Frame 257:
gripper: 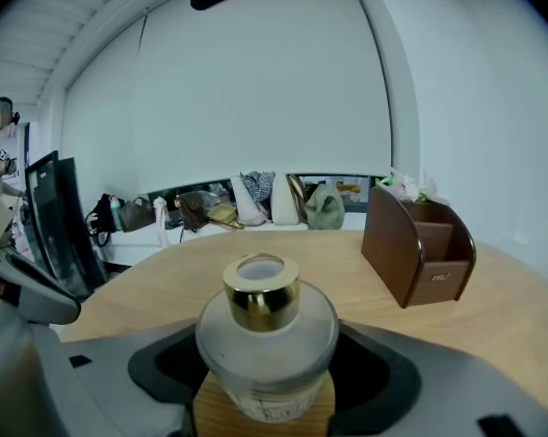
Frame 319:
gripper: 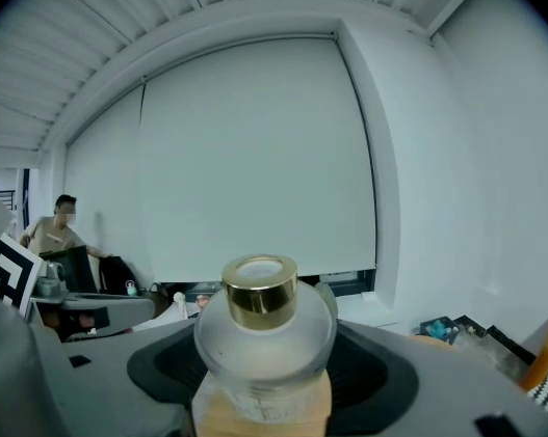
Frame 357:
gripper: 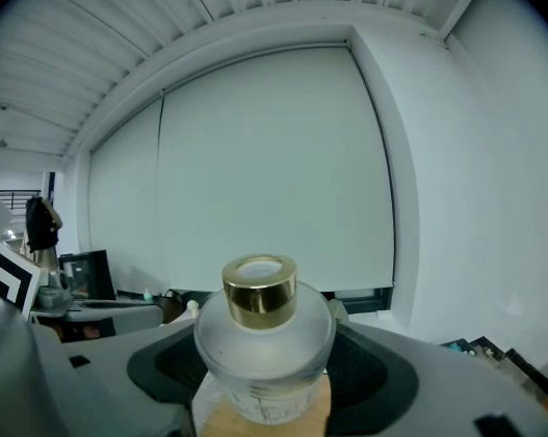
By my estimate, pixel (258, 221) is 1015 mm from the camera.
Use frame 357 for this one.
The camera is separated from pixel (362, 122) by 934 mm.
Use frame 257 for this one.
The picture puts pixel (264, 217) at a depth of 762 mm.
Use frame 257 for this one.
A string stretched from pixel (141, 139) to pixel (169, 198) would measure 514 mm.
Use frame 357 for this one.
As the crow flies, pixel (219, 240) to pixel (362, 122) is 1290 mm.
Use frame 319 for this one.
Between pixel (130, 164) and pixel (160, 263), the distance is 911 mm.
